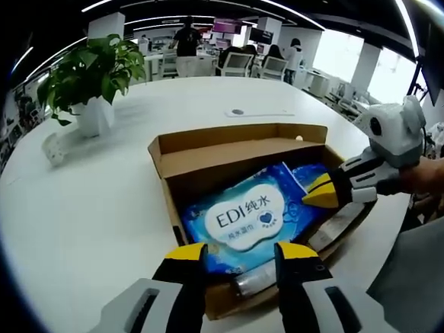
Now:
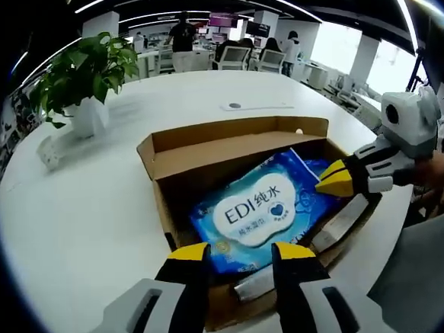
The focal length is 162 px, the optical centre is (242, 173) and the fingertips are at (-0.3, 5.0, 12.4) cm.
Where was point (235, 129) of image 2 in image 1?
[238, 135]
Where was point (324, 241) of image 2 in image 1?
[320, 241]
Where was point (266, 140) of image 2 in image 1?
[267, 146]
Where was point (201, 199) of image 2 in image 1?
[195, 202]
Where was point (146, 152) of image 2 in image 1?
[155, 152]
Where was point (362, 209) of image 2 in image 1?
[357, 212]
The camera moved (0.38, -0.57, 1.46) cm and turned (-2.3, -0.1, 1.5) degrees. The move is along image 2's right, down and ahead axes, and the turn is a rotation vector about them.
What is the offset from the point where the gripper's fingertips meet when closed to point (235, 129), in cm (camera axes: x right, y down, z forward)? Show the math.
In image 1: (238, 135)
Lens distortion: small
Without the rotation = (238, 135) rotated by (2.3, 0.1, -1.5) degrees = (237, 128)
Shift in x = 237 - 235 = 2 px, too small to triangulate
Depth by eye: about 34.3 cm
Right of the camera: about -1.5 cm
Down from the camera: about -9.5 cm
Offset = (right, down, depth) - fingertips = (-1.5, -9.5, 34.3) - (-0.3, 5.0, 12.4) = (-1.2, -14.5, 21.9) cm
Between the fingers? no
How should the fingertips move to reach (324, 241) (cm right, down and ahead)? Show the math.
In image 1: (320, 241)
Lens distortion: too large to triangulate
Depth by eye: about 17.3 cm
Right of the camera: about 10.4 cm
Down from the camera: about 8.7 cm
Offset = (right, down, depth) - fingertips = (10.4, 8.7, 17.3) - (-0.3, 5.0, 12.4) = (10.7, 3.7, 4.9) cm
Between the fingers? no
